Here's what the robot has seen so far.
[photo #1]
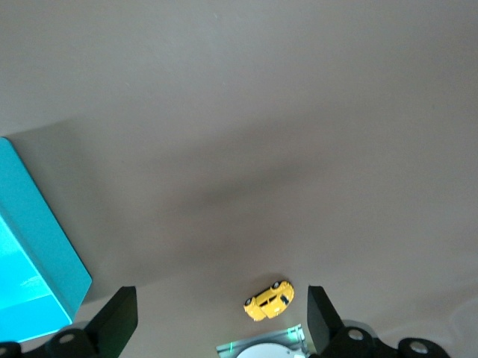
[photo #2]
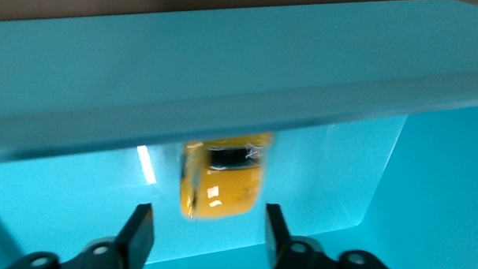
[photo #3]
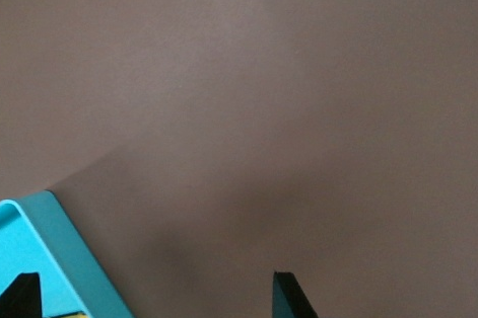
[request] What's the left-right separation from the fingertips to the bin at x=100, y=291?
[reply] Left 8.8 cm
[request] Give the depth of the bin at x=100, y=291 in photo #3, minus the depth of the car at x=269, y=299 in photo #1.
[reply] -10.0 cm
